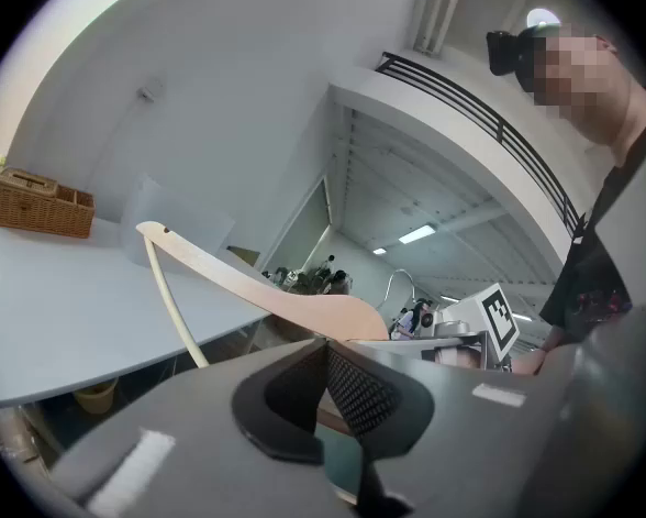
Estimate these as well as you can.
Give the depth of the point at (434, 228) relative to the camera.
~220.6 cm
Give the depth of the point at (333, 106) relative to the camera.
~136.8 cm
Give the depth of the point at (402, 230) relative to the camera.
~355.6 cm
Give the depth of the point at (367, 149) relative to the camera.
~201.2 cm
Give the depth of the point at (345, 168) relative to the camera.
~269.1 cm
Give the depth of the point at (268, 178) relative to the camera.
~132.2 cm
